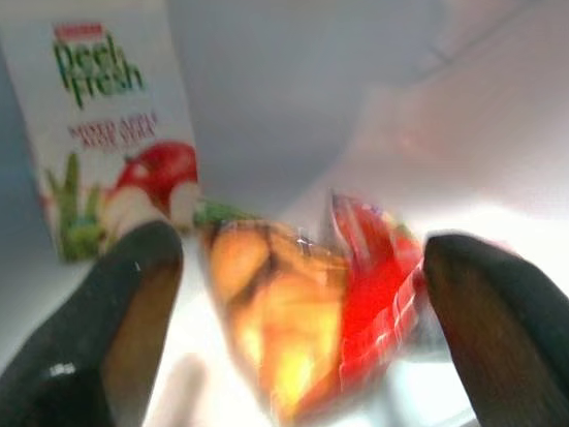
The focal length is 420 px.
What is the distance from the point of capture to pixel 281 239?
0.516ft

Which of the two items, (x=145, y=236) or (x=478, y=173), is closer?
(x=145, y=236)

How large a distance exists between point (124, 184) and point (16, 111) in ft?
0.161

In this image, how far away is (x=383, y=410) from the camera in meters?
0.165

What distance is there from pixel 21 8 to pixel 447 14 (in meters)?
0.264

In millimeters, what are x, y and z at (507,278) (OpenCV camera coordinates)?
(38, 11, 72)

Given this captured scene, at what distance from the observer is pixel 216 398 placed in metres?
0.153

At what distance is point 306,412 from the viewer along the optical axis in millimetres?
121

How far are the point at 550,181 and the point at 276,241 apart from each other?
0.203 m

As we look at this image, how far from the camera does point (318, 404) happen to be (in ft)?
0.399

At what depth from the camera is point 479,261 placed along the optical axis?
0.079 meters

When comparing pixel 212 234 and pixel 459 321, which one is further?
pixel 212 234

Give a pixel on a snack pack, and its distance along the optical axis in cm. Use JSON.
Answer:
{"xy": [302, 327], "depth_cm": 13.0}

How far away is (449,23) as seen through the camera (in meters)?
0.296

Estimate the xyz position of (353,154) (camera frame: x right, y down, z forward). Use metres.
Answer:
(0.052, -0.044, 0.315)

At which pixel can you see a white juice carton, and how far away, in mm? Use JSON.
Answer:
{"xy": [106, 122], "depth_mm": 171}

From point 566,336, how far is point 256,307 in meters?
0.092

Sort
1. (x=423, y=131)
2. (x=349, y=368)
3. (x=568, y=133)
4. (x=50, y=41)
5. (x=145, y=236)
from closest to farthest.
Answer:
(x=145, y=236)
(x=349, y=368)
(x=50, y=41)
(x=568, y=133)
(x=423, y=131)

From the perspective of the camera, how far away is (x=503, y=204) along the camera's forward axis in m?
0.289
